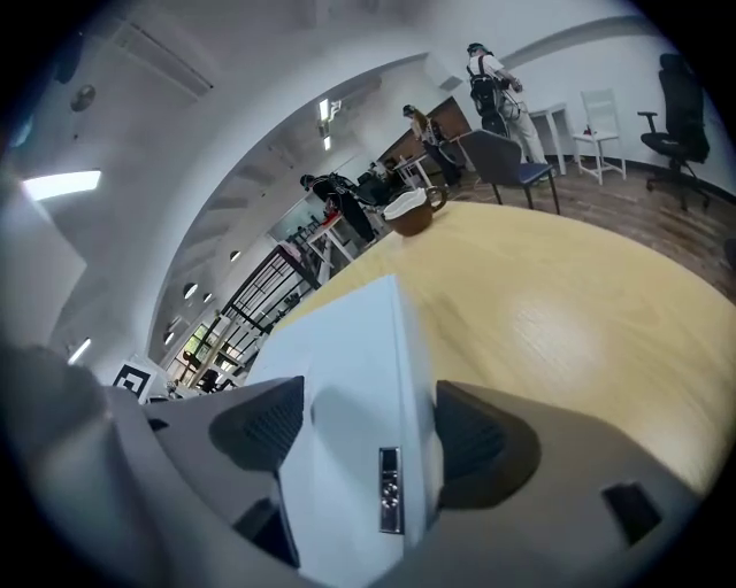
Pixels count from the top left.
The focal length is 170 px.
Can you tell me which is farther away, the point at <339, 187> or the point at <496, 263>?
point at <339, 187>
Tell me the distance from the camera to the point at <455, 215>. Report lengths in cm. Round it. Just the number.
31
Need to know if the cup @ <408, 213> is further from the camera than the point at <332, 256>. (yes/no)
no
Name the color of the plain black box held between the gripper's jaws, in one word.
White
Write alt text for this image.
A gripper holds a white box over a wooden table in a room where several people are working.
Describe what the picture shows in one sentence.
A fisheye view shows a gray gripper with dark pads grasping a white box at a light wooden table, with a brown cup on the table and people, chairs and desks in the background.
